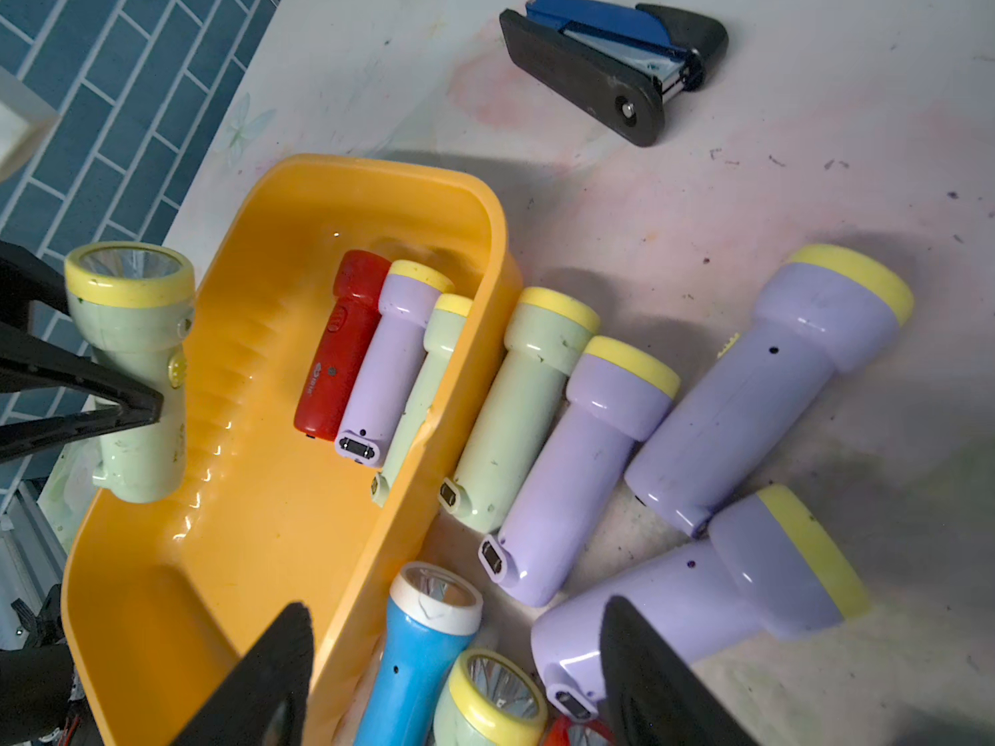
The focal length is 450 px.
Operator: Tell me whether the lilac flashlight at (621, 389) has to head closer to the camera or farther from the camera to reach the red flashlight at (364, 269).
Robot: farther
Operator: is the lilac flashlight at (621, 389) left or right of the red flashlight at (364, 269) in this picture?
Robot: right
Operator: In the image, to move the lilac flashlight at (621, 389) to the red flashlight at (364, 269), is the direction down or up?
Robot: up
